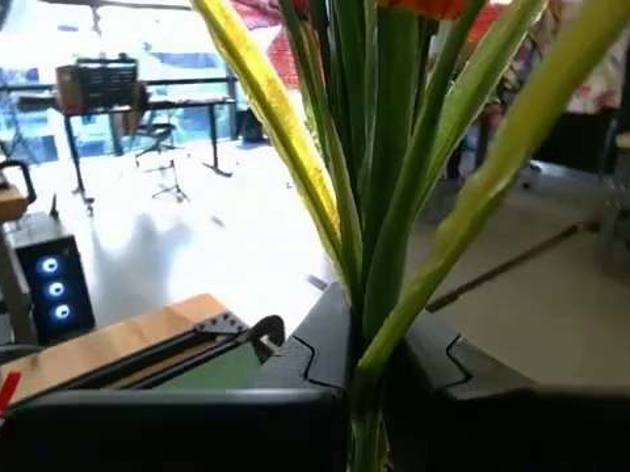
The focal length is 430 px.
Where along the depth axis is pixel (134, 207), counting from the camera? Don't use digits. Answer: three hundred fifty-seven centimetres
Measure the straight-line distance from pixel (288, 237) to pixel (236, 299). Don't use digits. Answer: eighty-two centimetres
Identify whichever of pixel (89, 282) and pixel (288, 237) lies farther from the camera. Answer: pixel (288, 237)
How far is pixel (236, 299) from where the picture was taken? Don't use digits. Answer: two hundred twenty-nine centimetres
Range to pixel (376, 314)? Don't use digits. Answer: nine centimetres
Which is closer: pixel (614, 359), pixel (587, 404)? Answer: pixel (587, 404)
